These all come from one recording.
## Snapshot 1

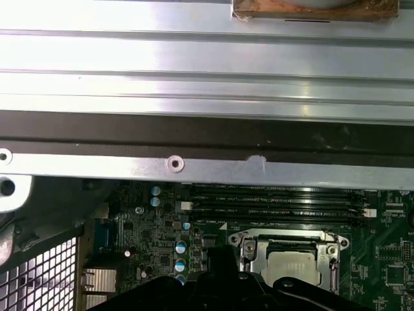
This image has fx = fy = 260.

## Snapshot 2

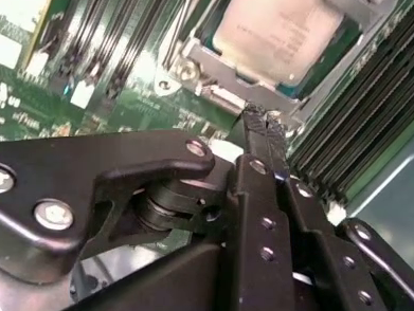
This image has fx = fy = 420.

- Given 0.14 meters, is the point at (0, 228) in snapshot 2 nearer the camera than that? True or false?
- True.
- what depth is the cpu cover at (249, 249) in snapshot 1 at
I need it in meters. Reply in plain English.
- The distance from the camera to the cpu cover at (249, 249) in snapshot 1 is 0.212 meters.
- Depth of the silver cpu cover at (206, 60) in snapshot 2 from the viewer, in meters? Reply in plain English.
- From the lens, the silver cpu cover at (206, 60) in snapshot 2 is about 0.180 meters away.
